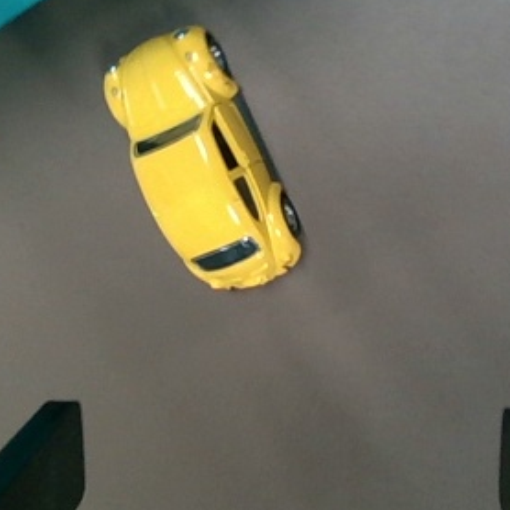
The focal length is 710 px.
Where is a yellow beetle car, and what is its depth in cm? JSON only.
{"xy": [204, 162], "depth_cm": 25.7}
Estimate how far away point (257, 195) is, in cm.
27.0
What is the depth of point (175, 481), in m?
0.331
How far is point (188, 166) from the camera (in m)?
0.258
